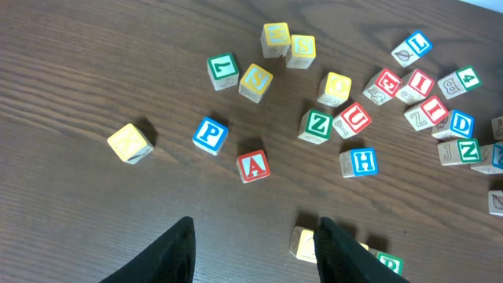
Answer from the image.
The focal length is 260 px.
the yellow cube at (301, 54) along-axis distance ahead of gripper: 10 in
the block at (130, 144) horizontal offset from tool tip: 5 in to the left
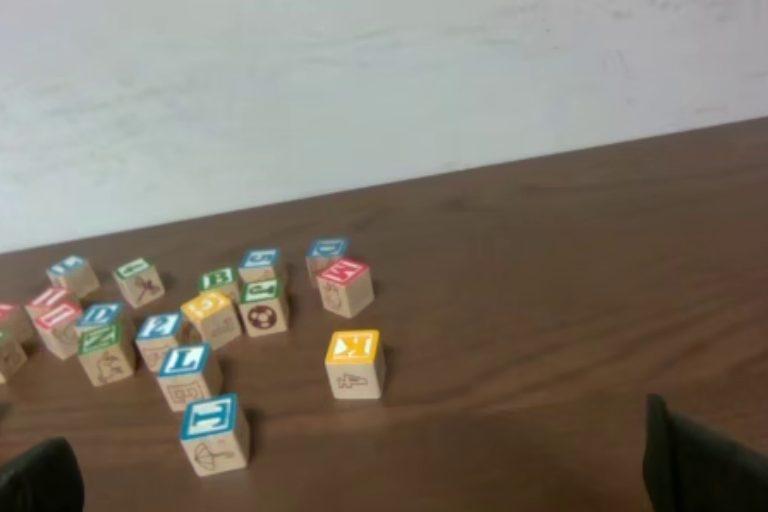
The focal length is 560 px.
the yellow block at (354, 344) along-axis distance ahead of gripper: 9 in
